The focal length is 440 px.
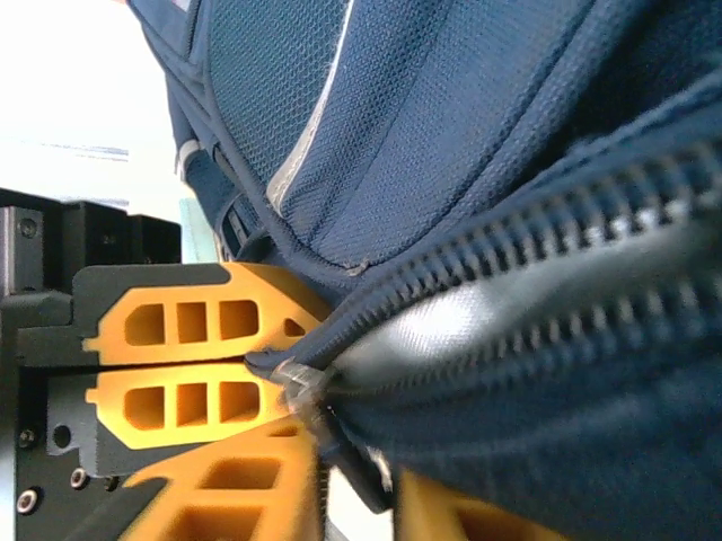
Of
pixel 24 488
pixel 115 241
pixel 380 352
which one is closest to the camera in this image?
pixel 380 352

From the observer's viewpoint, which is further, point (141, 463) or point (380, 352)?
point (141, 463)

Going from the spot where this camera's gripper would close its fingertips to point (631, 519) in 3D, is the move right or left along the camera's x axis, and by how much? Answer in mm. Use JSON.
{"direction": "right", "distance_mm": 31}

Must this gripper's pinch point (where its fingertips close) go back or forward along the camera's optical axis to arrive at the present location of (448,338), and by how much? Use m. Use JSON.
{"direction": "back", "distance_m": 0.027}

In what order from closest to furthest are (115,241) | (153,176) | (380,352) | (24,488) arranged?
(380,352) → (24,488) → (115,241) → (153,176)

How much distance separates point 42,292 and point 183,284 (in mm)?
39

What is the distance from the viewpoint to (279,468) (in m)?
0.070

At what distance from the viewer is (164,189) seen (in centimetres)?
47.5

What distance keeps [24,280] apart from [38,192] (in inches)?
24.44

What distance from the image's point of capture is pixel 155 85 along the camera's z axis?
491 millimetres

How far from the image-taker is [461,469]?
0.064 meters

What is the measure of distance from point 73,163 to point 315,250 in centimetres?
67.8

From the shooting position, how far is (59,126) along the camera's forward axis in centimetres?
60.9

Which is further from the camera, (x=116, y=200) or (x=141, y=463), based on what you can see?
(x=116, y=200)

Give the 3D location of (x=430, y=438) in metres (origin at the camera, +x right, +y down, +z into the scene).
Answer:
(0.011, 0.027, 0.069)

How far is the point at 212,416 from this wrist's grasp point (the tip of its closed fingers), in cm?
3.8

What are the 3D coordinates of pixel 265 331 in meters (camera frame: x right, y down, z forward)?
(-0.024, 0.015, 0.108)

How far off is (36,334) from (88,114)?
2.152 feet

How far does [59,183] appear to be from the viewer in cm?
61.8

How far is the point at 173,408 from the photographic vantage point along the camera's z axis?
103 millimetres

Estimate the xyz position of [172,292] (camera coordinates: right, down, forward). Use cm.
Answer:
(-4.7, 0.6, 10.8)

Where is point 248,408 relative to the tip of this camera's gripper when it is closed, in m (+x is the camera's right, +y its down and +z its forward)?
(-0.030, 0.000, 0.018)

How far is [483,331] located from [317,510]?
0.129 ft

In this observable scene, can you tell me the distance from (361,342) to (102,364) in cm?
6.6

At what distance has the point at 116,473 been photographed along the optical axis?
0.331 feet

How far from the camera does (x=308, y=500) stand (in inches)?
2.43
